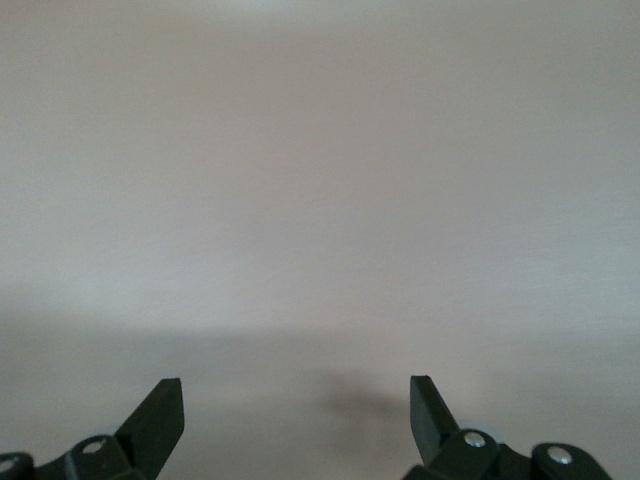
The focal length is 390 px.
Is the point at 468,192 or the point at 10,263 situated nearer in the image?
the point at 468,192

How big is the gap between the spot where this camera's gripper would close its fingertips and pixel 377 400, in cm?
7.4

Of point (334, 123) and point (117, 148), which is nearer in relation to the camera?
point (334, 123)

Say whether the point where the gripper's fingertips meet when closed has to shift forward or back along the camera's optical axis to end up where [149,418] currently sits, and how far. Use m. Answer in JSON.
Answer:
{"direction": "back", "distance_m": 0.043}

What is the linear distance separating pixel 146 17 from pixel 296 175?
19.8cm

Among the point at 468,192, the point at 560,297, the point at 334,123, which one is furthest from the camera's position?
the point at 334,123

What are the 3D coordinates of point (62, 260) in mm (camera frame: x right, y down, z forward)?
(-188, 14, 278)

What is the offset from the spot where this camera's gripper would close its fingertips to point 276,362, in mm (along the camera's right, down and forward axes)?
(-17, 14, 70)

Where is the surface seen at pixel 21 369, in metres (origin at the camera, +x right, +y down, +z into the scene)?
(-0.209, 0.089, 0.266)

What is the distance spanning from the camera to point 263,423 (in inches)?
8.99

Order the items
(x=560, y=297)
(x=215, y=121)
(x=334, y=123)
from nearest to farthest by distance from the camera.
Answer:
1. (x=560, y=297)
2. (x=334, y=123)
3. (x=215, y=121)

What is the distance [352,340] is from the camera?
0.23 m

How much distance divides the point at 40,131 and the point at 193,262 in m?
0.18

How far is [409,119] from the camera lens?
0.25m

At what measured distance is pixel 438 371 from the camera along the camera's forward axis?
213mm

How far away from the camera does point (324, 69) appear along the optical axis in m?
0.27

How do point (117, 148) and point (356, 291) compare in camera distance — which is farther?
point (117, 148)

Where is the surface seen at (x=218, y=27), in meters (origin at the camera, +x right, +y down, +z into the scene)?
(-0.080, -0.165, 0.296)

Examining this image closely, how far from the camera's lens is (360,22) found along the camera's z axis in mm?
270

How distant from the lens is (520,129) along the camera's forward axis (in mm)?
233

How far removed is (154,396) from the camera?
0.13 m

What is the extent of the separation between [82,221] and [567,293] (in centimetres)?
32.2

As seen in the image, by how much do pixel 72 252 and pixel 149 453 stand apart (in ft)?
0.69

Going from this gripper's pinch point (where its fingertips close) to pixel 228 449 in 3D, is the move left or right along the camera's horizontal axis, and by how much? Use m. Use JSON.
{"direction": "left", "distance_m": 0.045}

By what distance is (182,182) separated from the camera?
0.898 ft

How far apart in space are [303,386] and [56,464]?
14.0 centimetres

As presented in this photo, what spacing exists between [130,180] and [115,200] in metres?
0.02
